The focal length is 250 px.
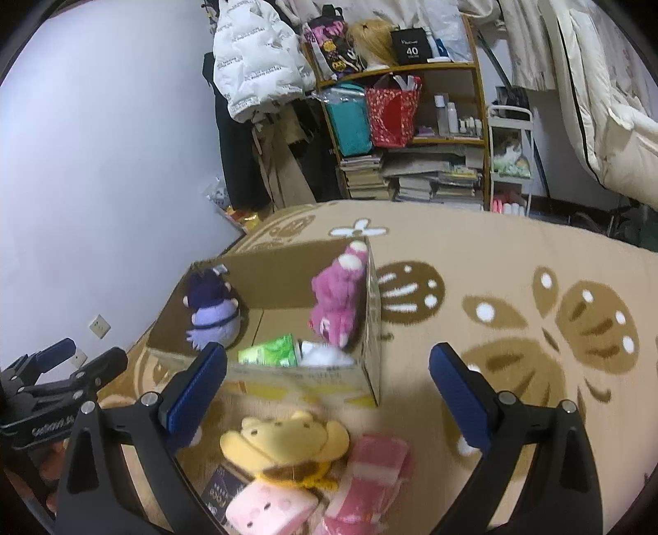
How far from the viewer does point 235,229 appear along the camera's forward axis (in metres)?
1.394

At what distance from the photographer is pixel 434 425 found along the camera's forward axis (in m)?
0.199

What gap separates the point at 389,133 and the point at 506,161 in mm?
505

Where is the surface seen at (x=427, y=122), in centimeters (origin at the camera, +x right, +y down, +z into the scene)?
(45.7, -69.2, 95.8)

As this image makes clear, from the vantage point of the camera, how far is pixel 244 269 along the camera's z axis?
12.44 inches

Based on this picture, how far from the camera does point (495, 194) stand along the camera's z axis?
0.943 meters

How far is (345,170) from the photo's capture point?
111.9 centimetres

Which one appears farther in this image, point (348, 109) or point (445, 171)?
point (445, 171)

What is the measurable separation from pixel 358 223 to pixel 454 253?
0.207m

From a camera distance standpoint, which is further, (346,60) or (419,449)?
(346,60)

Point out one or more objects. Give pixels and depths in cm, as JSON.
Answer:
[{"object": "yellow plush", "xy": [288, 443], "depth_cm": 17.9}, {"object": "green packet", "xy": [269, 352], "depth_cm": 27.9}, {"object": "pink plush", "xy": [335, 301], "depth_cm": 23.6}, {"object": "cardboard box", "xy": [366, 383], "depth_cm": 18.1}, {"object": "rug", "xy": [514, 264], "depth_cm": 30.9}]

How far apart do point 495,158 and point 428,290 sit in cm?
87.3

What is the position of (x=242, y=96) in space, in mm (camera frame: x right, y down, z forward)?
(-300, -618, 692)

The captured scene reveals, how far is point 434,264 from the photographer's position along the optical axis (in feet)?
1.169

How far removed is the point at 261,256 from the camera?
29.7 cm

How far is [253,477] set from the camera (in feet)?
0.637

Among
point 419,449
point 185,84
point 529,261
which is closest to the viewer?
point 419,449

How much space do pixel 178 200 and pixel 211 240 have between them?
297 millimetres
